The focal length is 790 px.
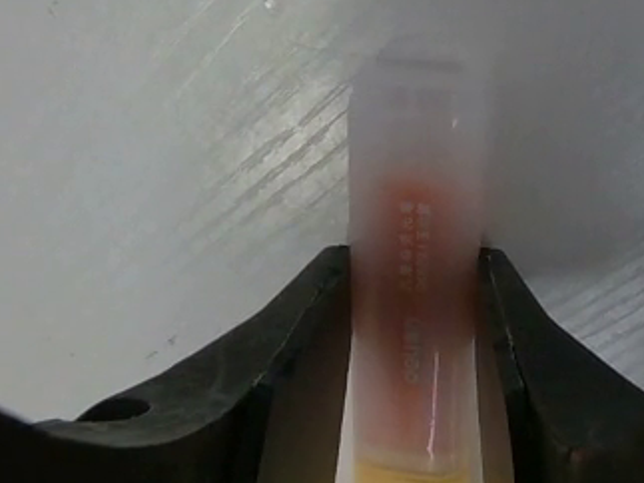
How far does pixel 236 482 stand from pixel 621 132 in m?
0.088

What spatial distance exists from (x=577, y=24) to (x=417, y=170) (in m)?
0.036

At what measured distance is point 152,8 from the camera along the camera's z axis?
141mm

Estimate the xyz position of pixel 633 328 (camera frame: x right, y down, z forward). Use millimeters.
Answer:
(58, 16, 141)

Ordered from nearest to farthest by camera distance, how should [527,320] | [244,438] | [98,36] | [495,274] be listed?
[244,438] < [527,320] < [495,274] < [98,36]

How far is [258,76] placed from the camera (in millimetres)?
140

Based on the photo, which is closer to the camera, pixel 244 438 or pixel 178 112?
pixel 244 438

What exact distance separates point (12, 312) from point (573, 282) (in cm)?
12.0

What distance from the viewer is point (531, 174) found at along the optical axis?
0.436 feet

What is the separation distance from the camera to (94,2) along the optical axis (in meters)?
0.144

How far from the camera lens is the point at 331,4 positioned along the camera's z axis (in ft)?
0.427

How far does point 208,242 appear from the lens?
160 mm

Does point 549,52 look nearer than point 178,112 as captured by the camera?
Yes

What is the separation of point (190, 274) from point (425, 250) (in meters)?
0.052

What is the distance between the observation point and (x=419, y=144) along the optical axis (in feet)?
0.435

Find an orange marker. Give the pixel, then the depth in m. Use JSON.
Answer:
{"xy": [411, 146], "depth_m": 0.133}

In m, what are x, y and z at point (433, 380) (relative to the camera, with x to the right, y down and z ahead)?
(0.021, 0.025, 0.144)

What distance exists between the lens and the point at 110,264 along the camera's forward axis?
6.68 inches
